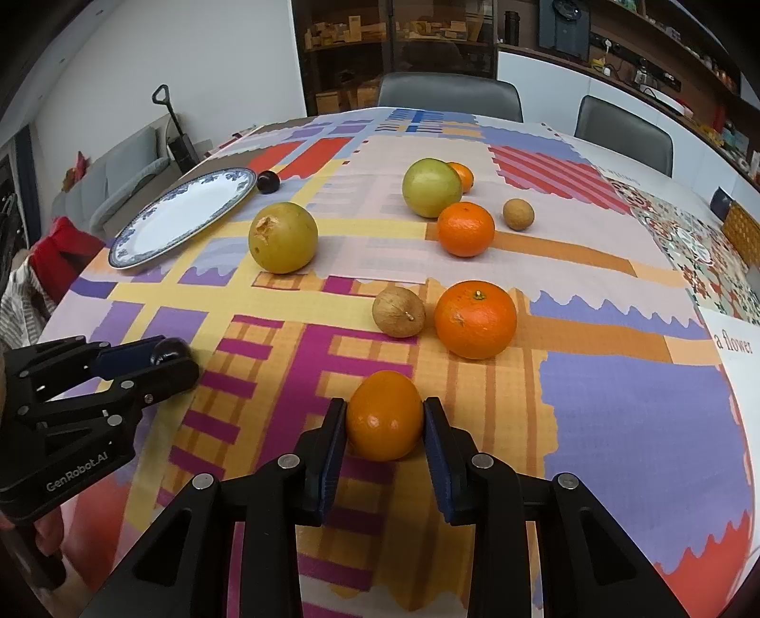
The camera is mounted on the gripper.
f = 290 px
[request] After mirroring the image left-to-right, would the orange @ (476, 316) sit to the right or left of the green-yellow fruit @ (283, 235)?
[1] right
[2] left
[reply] 2
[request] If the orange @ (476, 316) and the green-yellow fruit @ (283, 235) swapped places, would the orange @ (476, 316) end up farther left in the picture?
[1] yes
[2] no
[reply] 1
